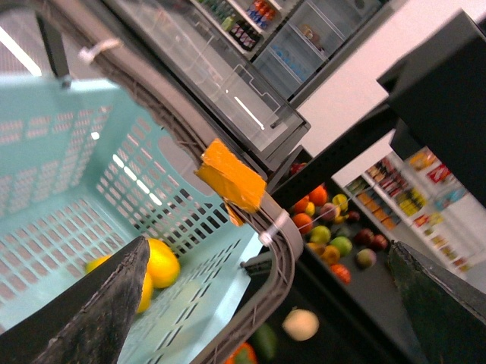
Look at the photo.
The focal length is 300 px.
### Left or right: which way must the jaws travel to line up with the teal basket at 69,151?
Compared with the jaws, the teal basket at 69,151 is off to the left.

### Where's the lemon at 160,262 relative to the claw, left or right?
The lemon at 160,262 is positioned to the gripper's left.

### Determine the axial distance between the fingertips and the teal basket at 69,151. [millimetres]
Moving straight along its axis, the tool tip reaches the level of the teal basket at 69,151 after 282mm.

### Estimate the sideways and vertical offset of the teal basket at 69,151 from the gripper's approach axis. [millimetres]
The sideways and vertical offset from the gripper's axis to the teal basket at 69,151 is 233mm left and 88mm down.

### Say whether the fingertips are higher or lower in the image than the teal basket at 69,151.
In the image, the fingertips appear lower than the teal basket at 69,151.

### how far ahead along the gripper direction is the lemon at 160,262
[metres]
Only counting the approach direction, the lemon at 160,262 is forward of the fingertip plane by 0.236m.

